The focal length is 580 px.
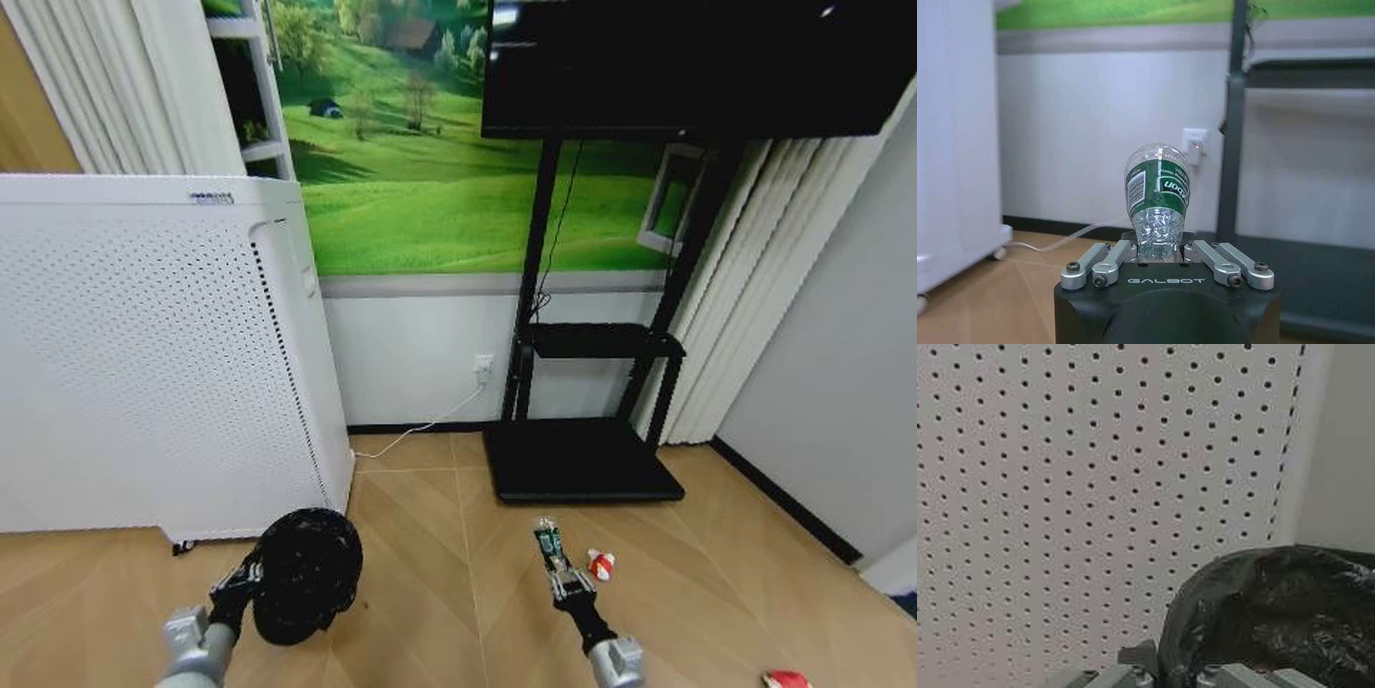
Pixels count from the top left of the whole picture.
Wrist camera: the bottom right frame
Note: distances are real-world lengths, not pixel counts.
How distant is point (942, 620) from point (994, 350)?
0.24 meters

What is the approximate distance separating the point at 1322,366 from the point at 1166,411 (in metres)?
0.11

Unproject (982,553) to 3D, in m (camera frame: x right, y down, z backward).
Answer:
(-0.131, 0.030, -0.464)

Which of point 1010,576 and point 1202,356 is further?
point 1010,576

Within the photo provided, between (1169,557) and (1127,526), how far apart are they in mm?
41

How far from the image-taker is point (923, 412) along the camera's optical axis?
1.389 ft

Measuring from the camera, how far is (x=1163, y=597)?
459 mm

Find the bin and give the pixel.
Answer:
[1359,650]

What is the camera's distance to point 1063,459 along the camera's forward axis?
424 millimetres

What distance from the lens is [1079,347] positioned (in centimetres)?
39.1

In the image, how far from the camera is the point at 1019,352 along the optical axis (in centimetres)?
39.7

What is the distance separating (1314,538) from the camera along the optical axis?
1.00 meters

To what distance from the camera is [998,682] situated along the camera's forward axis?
1.694ft

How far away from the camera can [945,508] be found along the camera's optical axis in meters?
0.45

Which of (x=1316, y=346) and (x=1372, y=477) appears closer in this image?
(x=1316, y=346)

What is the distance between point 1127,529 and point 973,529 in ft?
0.40

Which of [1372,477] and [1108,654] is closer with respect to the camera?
[1108,654]

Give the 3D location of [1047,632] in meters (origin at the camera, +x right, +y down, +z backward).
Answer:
(-0.083, 0.098, -0.487)
